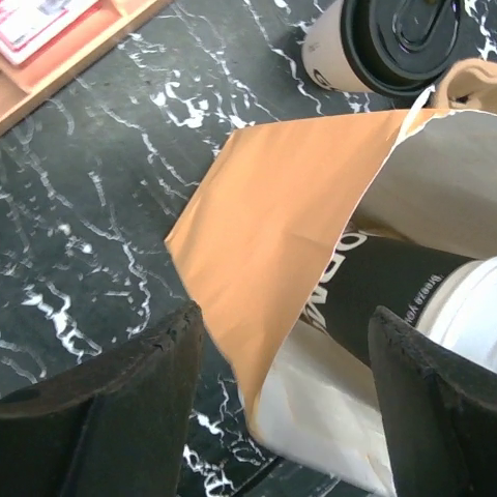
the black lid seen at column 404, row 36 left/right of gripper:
right
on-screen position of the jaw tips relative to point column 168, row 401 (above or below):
above
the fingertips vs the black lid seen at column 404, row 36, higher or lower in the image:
lower
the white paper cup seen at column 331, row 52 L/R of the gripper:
right
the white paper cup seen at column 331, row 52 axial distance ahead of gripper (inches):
8.7
